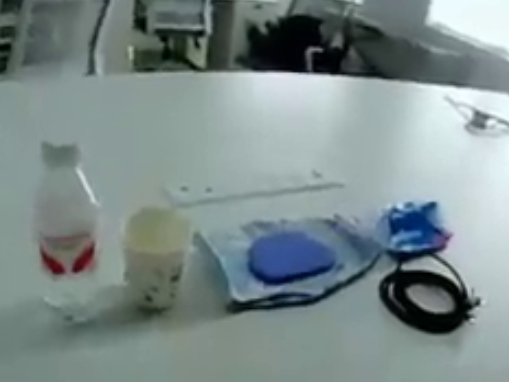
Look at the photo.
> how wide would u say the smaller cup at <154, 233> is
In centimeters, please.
Side to side, the width of the smaller cup at <154, 233> is about 5.1 centimeters.
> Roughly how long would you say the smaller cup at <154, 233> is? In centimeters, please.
The estimate for the length of the smaller cup at <154, 233> is 9.9 centimeters.
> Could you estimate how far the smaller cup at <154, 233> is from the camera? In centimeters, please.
From where the picture was taken, the smaller cup at <154, 233> is about 44.4 centimeters away.
